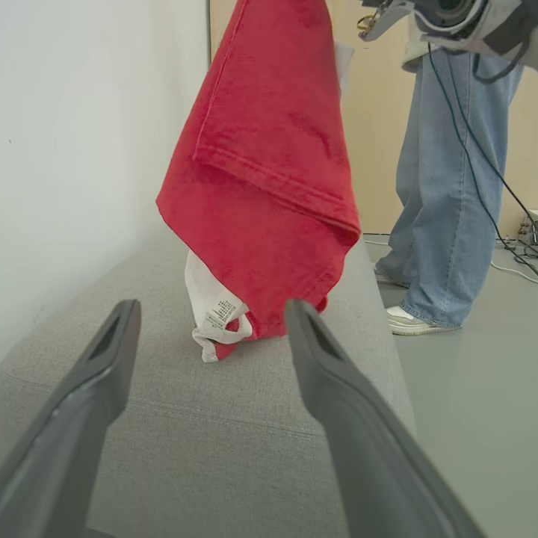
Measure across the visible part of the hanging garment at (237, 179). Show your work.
True span ≈ 19.3 cm
Endpoints: (161, 190), (349, 163)
Span in the image = √((349 − 161)² + (190 − 163)²) = 190 px
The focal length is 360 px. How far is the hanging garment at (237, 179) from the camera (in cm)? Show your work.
Distance from the camera = focal length × true span ÷ span in the image = 360 × 19.3 ÷ 190 = 36.6 cm
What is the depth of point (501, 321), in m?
1.25
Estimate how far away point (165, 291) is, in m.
0.63
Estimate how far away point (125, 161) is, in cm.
119.8
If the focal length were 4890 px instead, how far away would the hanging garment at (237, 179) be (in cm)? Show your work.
Distance from the camera = focal length × true span ÷ span in the image = 4890 × 19.3 ÷ 190 = 496.7 cm
